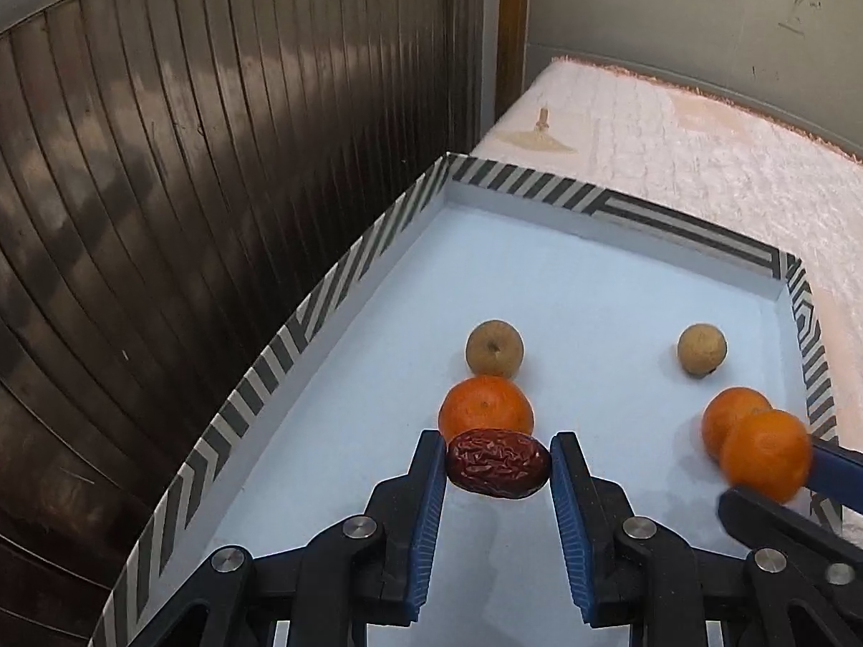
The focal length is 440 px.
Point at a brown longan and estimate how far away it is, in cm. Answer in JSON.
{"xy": [495, 348], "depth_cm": 17.1}
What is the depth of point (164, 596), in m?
0.102
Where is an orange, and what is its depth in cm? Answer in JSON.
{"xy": [485, 406], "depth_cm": 14.6}
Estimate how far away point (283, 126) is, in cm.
28.7
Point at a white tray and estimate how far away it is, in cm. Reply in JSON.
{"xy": [595, 275], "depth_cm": 23.2}
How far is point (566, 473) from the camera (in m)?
0.098
